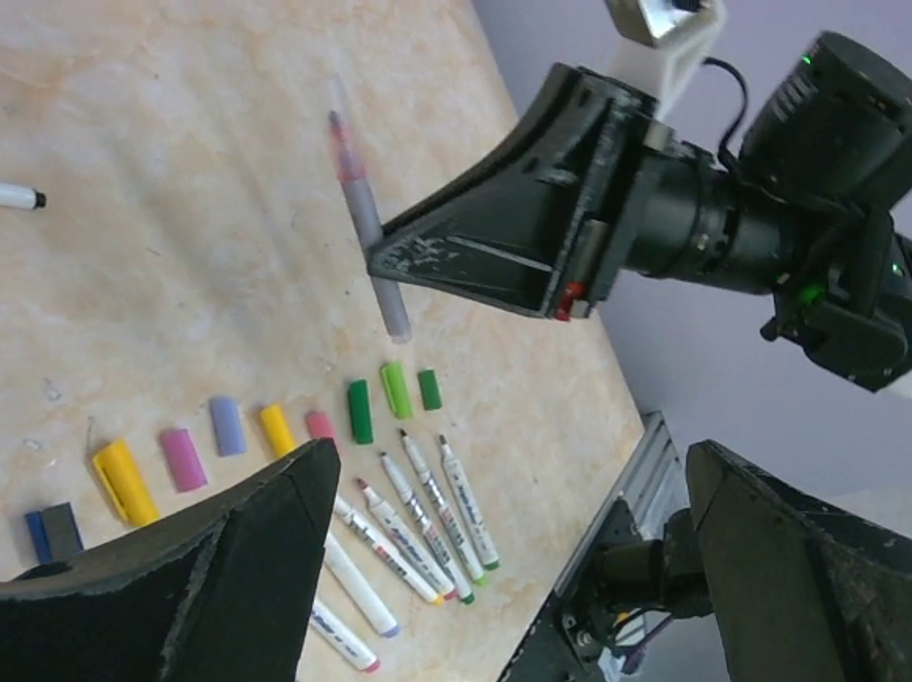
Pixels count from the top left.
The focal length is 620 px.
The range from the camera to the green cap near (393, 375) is 43.7 centimeters.
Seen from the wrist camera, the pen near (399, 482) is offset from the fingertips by 7.8 centimeters left.
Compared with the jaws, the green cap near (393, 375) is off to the left.
